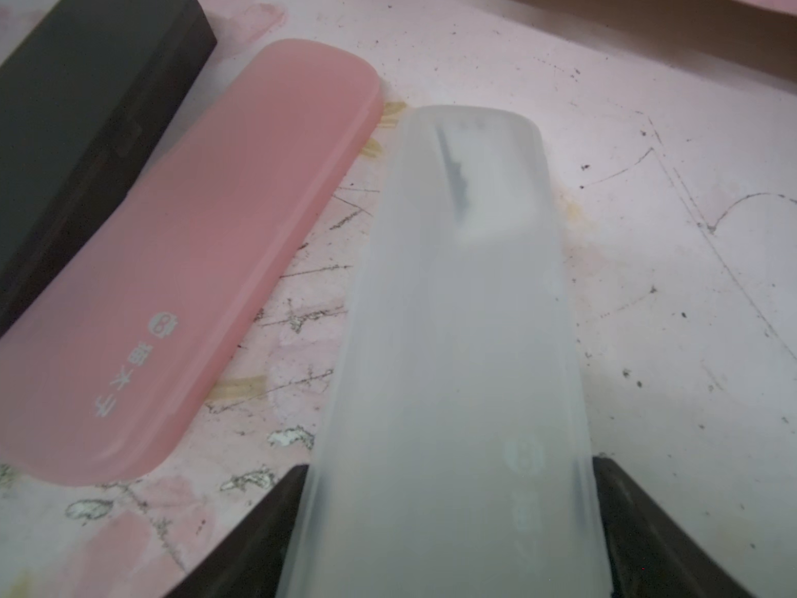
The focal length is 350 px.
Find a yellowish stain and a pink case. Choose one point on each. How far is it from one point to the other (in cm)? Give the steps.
Yellowish stain: pixel (242, 387), depth ≈ 14.5 cm
Pink case: pixel (88, 389), depth ≈ 12.4 cm
Difference across the image ≈ 4.4 cm
Depth difference = 14.5 - 12.4 = 2.1 cm
Total distance = √(difference across the image² + depth difference²) = √(4.4² + 2.1²) = 4.9 cm
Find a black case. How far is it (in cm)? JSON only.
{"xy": [64, 121], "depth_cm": 16.1}
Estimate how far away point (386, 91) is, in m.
0.212
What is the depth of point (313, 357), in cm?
15.0
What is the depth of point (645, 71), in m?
0.228
